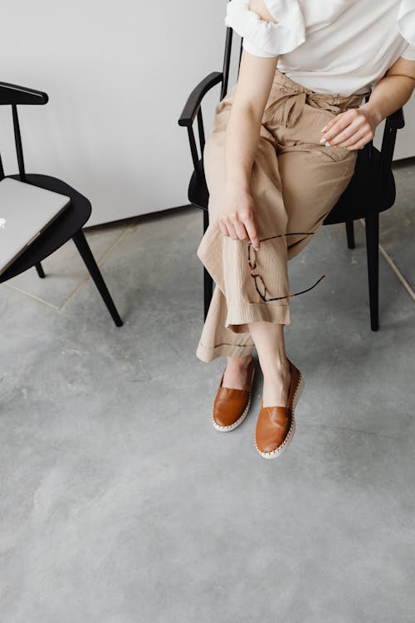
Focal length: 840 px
What's the minimum gripper opening that fits around the brown leather loafer at [279, 420]? In meters, please.
0.09
What's the minimum gripper opening that fits around the eyeglasses? In meters, please.
0.15
What's the span of the chair seat at [347, 202] along its longest direction? In meters, please.
0.48
The wide-leg trousers is how far from the camera? In meters, please.
1.79
Depth to the eyeglasses, please. In meters, please.
1.77
